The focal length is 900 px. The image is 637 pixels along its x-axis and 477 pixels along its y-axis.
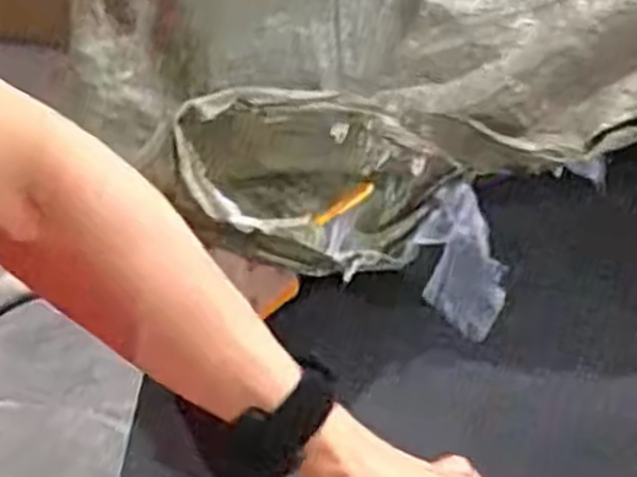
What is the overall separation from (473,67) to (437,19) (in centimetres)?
4.1

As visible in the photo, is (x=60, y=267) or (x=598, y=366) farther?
(x=598, y=366)

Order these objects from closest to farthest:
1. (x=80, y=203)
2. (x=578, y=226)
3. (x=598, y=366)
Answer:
(x=80, y=203), (x=598, y=366), (x=578, y=226)

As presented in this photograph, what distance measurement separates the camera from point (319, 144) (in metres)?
0.544

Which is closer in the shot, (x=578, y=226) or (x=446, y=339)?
(x=446, y=339)

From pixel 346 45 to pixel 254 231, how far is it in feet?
0.592

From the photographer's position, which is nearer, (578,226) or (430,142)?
(430,142)

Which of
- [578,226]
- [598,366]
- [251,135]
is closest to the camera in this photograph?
[251,135]

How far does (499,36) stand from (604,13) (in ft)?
0.222

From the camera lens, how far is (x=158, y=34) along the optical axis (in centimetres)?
55.1

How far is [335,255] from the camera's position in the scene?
53.4 centimetres

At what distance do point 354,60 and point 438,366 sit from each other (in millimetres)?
213

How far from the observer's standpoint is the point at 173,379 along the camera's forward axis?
0.411m

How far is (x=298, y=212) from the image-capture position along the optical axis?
543 mm

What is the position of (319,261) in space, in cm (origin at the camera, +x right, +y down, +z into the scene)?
(0.1, 1.4, 53.0)

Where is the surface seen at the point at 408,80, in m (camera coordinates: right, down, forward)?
(0.061, -0.107, 0.610)

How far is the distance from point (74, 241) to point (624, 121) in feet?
1.082

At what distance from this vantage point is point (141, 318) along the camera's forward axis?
391 millimetres

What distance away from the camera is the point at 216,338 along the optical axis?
1.293 ft

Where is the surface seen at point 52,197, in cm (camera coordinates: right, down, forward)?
(-10.6, -1.6, 35.8)

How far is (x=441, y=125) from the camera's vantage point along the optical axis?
53.9 centimetres

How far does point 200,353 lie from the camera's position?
1.302 feet

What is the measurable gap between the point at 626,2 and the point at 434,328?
24.1 centimetres
